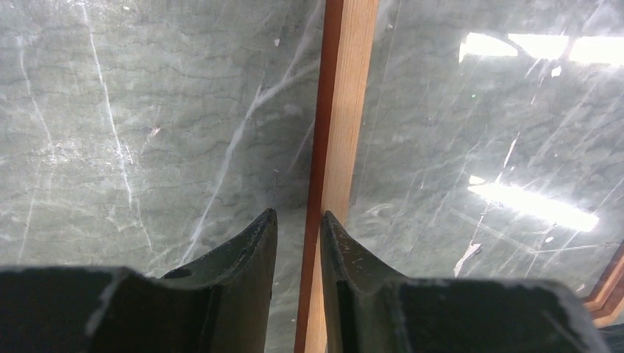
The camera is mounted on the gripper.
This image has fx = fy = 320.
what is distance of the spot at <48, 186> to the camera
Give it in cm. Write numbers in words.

Thirteen centimetres

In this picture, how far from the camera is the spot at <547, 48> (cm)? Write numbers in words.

Seventeen centimetres

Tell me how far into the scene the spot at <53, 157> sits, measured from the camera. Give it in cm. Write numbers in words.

Twelve centimetres

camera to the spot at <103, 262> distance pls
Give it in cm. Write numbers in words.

Fifteen centimetres

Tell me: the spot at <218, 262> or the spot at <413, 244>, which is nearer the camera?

The spot at <218, 262>

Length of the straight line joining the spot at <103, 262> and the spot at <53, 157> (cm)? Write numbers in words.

Five centimetres

